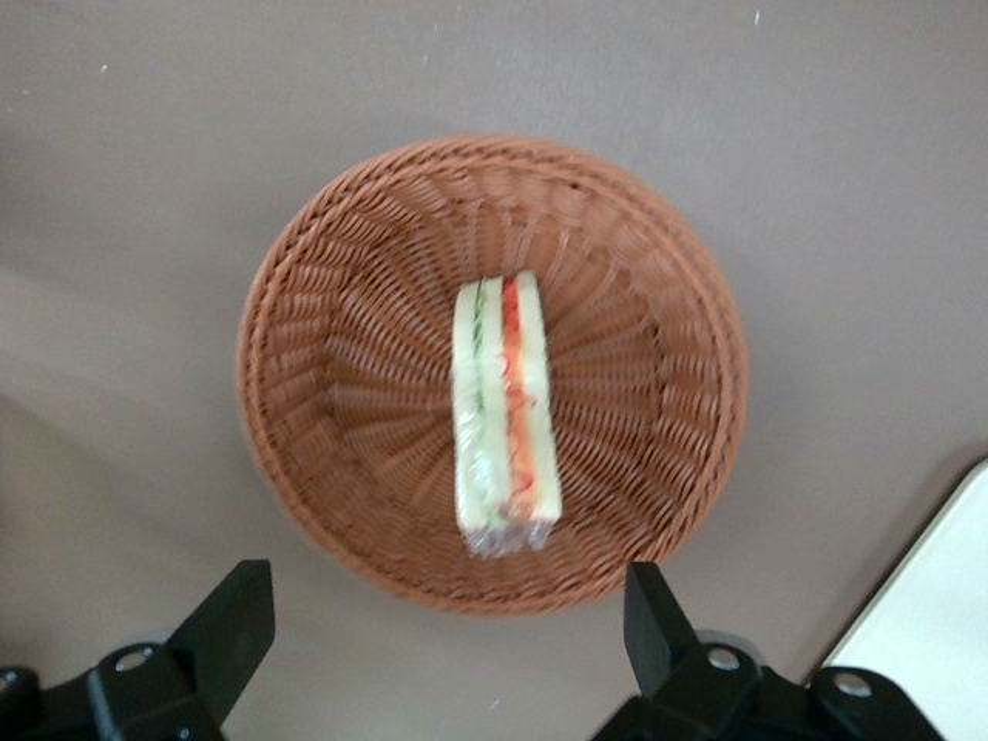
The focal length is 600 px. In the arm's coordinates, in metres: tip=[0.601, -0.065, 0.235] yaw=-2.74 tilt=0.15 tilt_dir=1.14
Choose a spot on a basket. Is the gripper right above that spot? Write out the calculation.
Basket: at (348, 315)
Where the gripper would land: (504, 405)
Error right in the image ≈ -0.108 m
Error up in the image ≈ 0.033 m
Image right, in the arm's axes = (cos(yaw), sin(yaw)) = (cos(-2.74), sin(-2.74)) = (-0.920, -0.391)
Image up, in the arm's axes = (-sin(yaw), cos(yaw)) = (0.391, -0.920)
Move = error right × image right + error up × image up = -0.108 × (-0.920, -0.391) + 0.033 × (0.391, -0.920) = (0.112, 0.012) m
New position = tip + move = (0.601, -0.065) + (0.112, 0.012) = (0.713, -0.053) m
Distance to move = √(0.112² + 0.012²) = 0.113 m
Lined up (within 0.02 m)? 0.113 ≥ 0.02, so no
